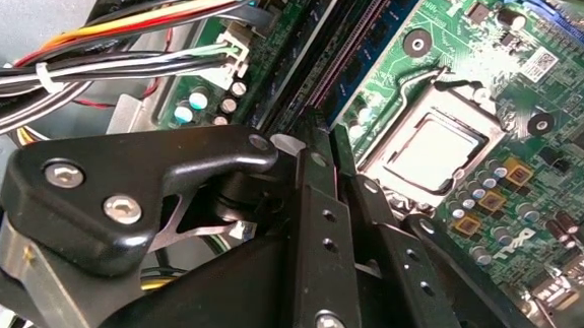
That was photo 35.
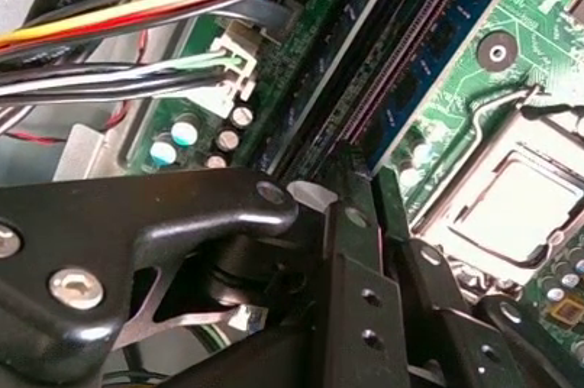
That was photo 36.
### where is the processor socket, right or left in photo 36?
right

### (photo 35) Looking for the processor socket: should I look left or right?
right

